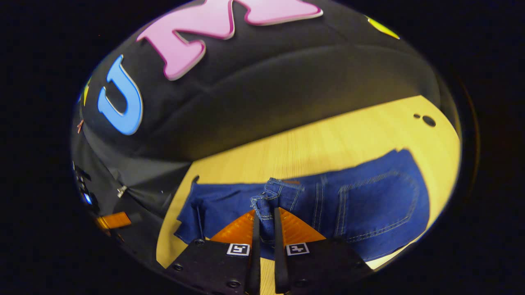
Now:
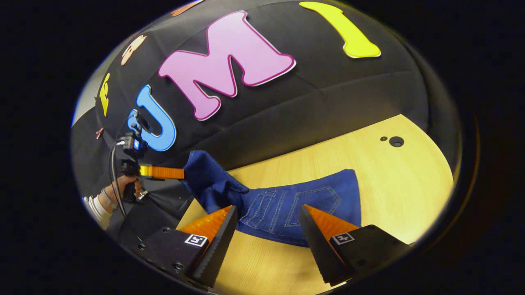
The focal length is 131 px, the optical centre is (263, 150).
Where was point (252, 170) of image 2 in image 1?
[248, 152]
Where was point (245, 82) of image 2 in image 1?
[249, 20]
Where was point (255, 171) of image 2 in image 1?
[252, 153]
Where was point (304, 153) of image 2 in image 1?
[321, 129]
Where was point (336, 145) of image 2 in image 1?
[363, 120]
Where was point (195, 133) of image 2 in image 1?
[166, 100]
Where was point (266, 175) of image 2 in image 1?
[270, 158]
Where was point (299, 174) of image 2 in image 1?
[322, 157]
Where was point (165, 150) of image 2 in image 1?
[134, 133]
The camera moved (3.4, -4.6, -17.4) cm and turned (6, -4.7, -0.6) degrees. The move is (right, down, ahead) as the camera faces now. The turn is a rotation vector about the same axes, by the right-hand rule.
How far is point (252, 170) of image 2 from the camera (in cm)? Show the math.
In image 1: (248, 152)
Lens distortion: small
With the camera's turn undone = (248, 152) rotated by (-6, 4.7, 0.6) degrees = (259, 166)
Disparity in x = 259 − 252 = 7 px, too small to triangulate
Estimated depth ≈ 62.1 cm
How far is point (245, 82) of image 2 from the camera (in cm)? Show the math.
In image 1: (249, 20)
Lens distortion: too large to triangulate
Estimated depth ≈ 31.6 cm
